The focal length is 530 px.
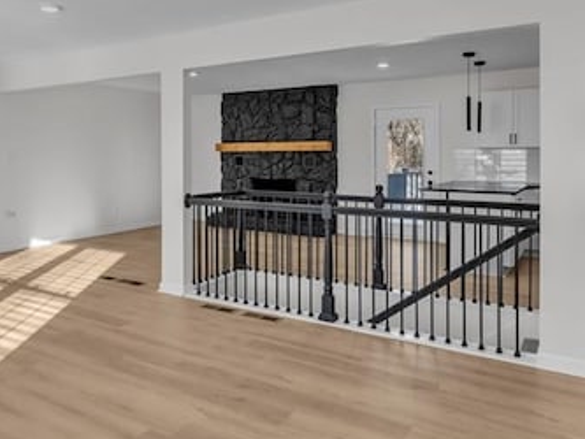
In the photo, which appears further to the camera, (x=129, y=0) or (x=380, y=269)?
(x=380, y=269)

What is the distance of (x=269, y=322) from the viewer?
426cm

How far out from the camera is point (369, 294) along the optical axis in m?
5.46

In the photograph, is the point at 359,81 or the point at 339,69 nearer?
the point at 339,69

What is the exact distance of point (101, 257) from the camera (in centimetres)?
650

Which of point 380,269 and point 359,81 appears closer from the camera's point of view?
point 380,269

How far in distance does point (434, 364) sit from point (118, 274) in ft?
11.3

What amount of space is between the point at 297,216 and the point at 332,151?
1.27 metres

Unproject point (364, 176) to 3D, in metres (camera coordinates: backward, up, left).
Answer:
(-8.35, 0.69, -1.06)

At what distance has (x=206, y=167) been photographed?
980cm

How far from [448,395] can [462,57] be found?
4.07 m

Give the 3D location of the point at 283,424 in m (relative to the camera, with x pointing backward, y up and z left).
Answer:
(-2.70, -0.97, 0.06)

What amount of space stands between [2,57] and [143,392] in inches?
179

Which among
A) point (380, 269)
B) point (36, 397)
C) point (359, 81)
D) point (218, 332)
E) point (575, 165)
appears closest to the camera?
point (36, 397)

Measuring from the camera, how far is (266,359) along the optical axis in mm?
3501

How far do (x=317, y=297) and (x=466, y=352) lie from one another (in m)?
1.98

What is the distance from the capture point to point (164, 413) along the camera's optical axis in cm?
274

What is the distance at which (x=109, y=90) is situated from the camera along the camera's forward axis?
818 centimetres

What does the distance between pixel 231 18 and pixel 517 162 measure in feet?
15.7

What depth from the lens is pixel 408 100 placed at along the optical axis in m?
7.88

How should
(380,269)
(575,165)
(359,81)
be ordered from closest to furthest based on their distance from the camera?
1. (575,165)
2. (380,269)
3. (359,81)

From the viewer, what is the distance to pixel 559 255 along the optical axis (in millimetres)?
3431

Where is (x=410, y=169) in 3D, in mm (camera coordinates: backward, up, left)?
(-8072, 763, -1675)
